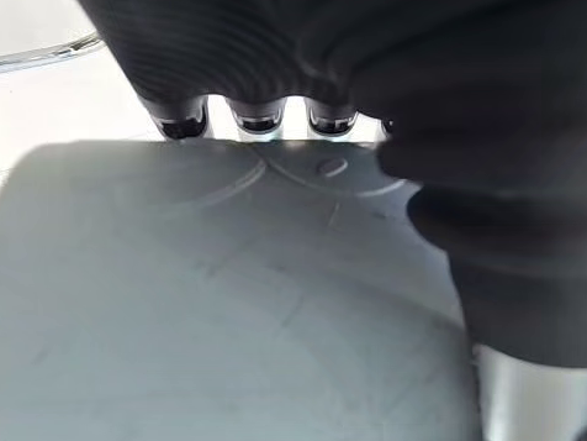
Query: How far into the scene is the spot at (174, 62), counting from the camera? (Unit: mm)
Result: 79
Query: Does the spot at (147, 325) fall at a range of less than 200 mm from the camera?
Result: yes
Query: the depth at the spot at (403, 397)? (Unit: mm)
Result: 74
Query: When you look at this photo, can you tell me which of the two, the spot at (533, 308) or the spot at (128, 246), is positioned farther away from the camera that took it?
Result: spot at (128, 246)
Query: Relative to the camera, is the spot at (73, 6) nearer than the spot at (45, 198)?
Result: no
Query: The spot at (45, 198) to the spot at (147, 325), how far? (Unit: mm)
Result: 38
